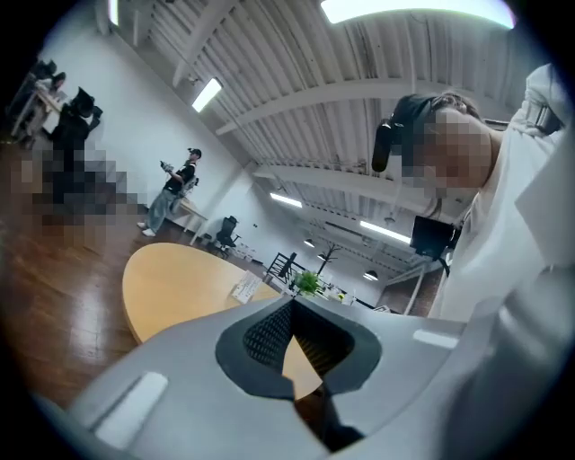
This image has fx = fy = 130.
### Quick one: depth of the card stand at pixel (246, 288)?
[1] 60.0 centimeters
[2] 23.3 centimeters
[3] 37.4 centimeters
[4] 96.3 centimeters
1

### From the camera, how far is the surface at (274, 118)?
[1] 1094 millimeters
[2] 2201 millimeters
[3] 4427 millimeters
2

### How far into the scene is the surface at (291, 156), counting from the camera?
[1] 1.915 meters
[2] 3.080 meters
2

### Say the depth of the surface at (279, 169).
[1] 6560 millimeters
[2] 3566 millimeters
2

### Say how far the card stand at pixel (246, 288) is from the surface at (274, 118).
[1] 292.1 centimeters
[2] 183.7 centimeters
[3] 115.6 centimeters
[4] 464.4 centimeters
1

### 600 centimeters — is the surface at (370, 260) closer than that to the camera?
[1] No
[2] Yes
2

